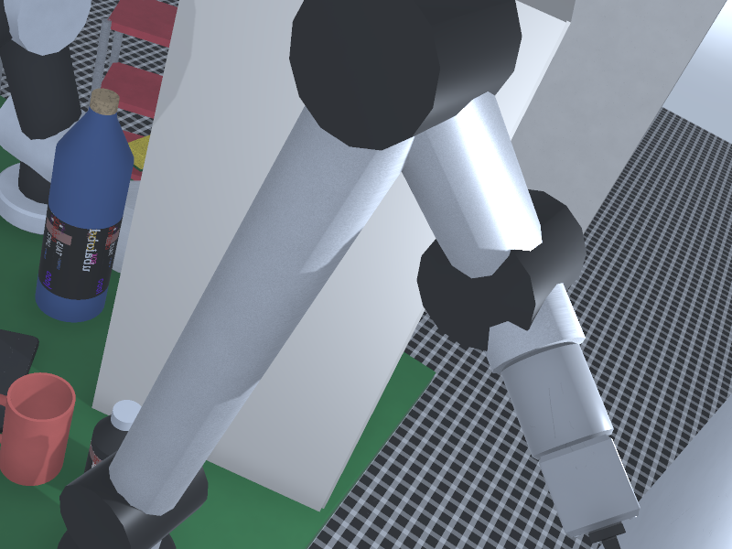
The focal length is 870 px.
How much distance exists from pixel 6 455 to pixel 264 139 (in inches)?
17.21

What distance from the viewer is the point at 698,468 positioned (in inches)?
40.70

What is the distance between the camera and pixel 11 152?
3.895 ft

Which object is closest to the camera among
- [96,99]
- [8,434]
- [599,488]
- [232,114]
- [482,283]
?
[599,488]

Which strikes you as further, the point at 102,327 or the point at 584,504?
the point at 102,327

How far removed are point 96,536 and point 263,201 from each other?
399 mm

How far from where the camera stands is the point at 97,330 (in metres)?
1.118

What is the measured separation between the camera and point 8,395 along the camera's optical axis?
86.9 cm

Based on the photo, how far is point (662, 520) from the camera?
1054 millimetres

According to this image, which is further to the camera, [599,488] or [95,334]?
[95,334]

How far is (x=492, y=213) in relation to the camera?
0.537m

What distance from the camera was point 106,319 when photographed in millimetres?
1138

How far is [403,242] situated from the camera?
2.590ft

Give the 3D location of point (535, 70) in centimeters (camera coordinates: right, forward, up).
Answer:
(13.2, 67.5, 15.9)

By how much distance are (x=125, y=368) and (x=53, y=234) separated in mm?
196

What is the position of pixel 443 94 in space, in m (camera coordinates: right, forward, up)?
(0.038, 0.427, 0.089)

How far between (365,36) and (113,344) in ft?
2.063
